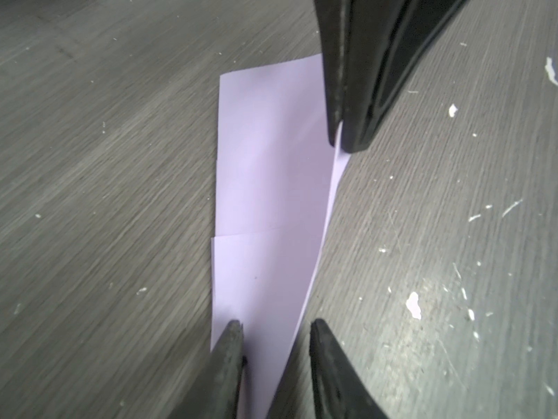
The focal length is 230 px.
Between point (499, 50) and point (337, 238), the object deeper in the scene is point (499, 50).
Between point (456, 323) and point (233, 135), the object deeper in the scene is point (233, 135).
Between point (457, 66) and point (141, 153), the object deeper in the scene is point (457, 66).
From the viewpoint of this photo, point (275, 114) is 15.6 centimeters away.
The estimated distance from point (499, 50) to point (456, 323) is 22.8 centimeters.
